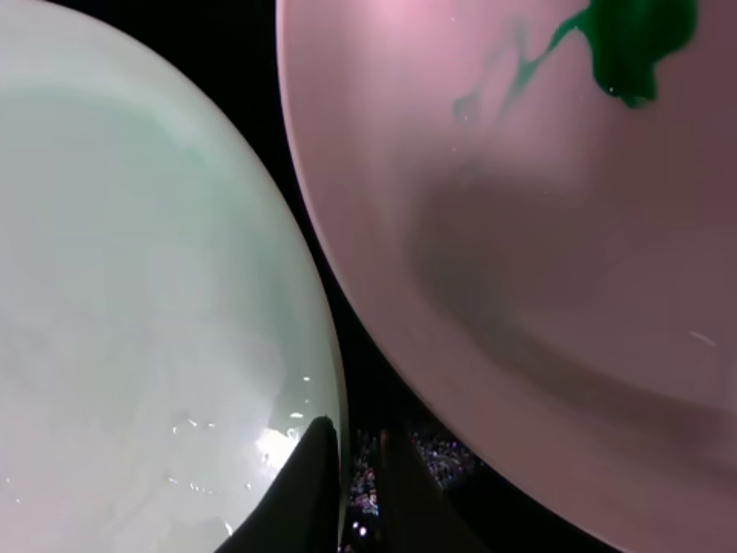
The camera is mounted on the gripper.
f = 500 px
Input: How far back from the lens is the spot at (501, 174)? Answer in cm. Just the number.
Output: 9.4
Input: What distance is the spot at (324, 403) from the camera at? Answer in cm. Just the number.
Output: 10.6
Input: If I drew a straight line from the spot at (260, 389) to the spot at (594, 344), how long would it be? Answer in cm. Just the number.
Output: 6.9
Input: Work out how far the spot at (260, 389) is from the camera's viewpoint. Answer in cm. Just the number.
Output: 11.0
Input: distance camera the spot at (562, 115)
Answer in cm. Just the number.
Output: 9.0
Input: Camera distance of the spot at (77, 22)? Answer in cm. Just the number.
Output: 9.7
